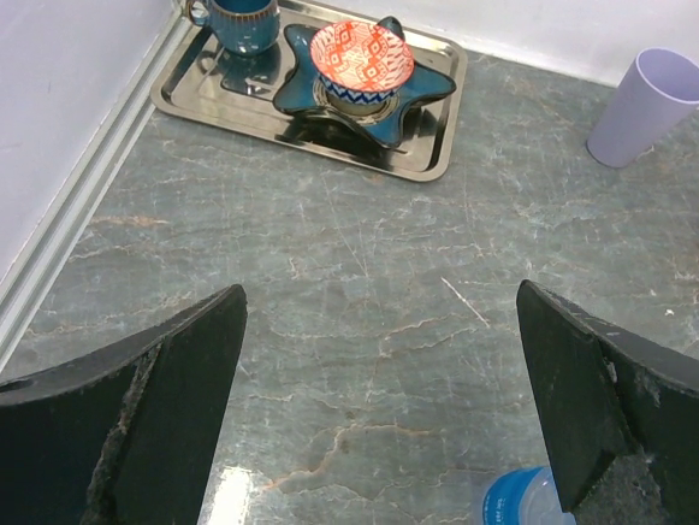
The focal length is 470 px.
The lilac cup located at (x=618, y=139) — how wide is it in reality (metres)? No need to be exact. About 0.07 metres
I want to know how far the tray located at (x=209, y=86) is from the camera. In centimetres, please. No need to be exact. About 56 centimetres
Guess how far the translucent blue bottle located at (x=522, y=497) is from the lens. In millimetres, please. About 291 millimetres
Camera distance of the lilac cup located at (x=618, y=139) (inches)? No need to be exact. About 22 inches
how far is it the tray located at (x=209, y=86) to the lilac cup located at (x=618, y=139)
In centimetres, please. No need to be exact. About 49 centimetres
